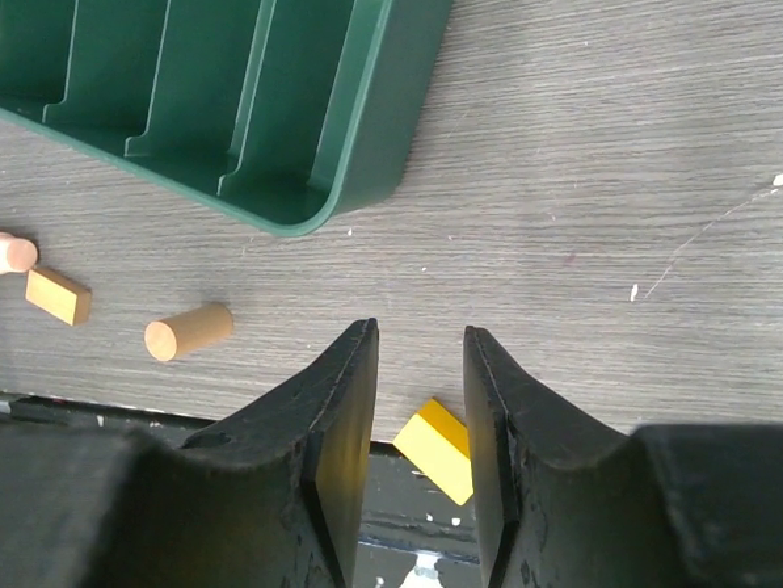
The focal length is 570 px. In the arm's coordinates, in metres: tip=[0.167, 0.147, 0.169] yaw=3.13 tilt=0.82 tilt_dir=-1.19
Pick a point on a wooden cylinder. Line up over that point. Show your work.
Wooden cylinder: pixel (176, 335)
Going straight down, the gripper lands at: (540, 268)
Offset right in the picture: about -0.199 m
Offset up in the picture: about -0.043 m
Picture right, in the arm's axes = (cos(yaw), sin(yaw)) = (cos(3.13), sin(3.13)) = (-1.000, 0.012)
Picture up, in the arm's axes = (-sin(yaw), cos(yaw)) = (-0.012, -1.000)
Move = offset right * picture right + offset up * picture up = -0.199 * (-1.000, 0.012) + (-0.043) * (-0.012, -1.000) = (0.200, 0.041) m
New position = tip + move = (0.167, 0.147) + (0.200, 0.041) = (0.367, 0.188) m
Length of the move = sqrt(0.200^2 + 0.041^2) = 0.204 m
Lined up already (within 0.02 m)? 0.204 >= 0.02, so no
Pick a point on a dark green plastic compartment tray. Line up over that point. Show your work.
Dark green plastic compartment tray: pixel (230, 72)
Going straight down, the gripper lands at: (540, 268)
Offset right in the picture: about -0.175 m
Offset up in the picture: about 0.107 m
Picture right, in the arm's axes = (cos(yaw), sin(yaw)) = (cos(3.13), sin(3.13)) = (-1.000, 0.012)
Picture up, in the arm's axes = (-sin(yaw), cos(yaw)) = (-0.012, -1.000)
Move = offset right * picture right + offset up * picture up = -0.175 * (-1.000, 0.012) + 0.107 * (-0.012, -1.000) = (0.174, -0.109) m
New position = tip + move = (0.167, 0.147) + (0.174, -0.109) = (0.341, 0.038) m
Length of the move = sqrt(0.174^2 + (-0.109)^2) = 0.205 m
Lined up already (within 0.02 m)? 0.205 >= 0.02, so no
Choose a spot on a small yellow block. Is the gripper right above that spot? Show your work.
Small yellow block: pixel (59, 295)
Going straight down, the gripper lands at: (540, 268)
Offset right in the picture: about -0.343 m
Offset up in the picture: about -0.035 m
Picture right, in the arm's axes = (cos(yaw), sin(yaw)) = (cos(3.13), sin(3.13)) = (-1.000, 0.012)
Picture up, in the arm's axes = (-sin(yaw), cos(yaw)) = (-0.012, -1.000)
Move = offset right * picture right + offset up * picture up = -0.343 * (-1.000, 0.012) + (-0.035) * (-0.012, -1.000) = (0.343, 0.031) m
New position = tip + move = (0.167, 0.147) + (0.343, 0.031) = (0.510, 0.178) m
Length of the move = sqrt(0.343^2 + 0.031^2) = 0.344 m
Lined up (within 0.02 m)? 0.344 >= 0.02, so no
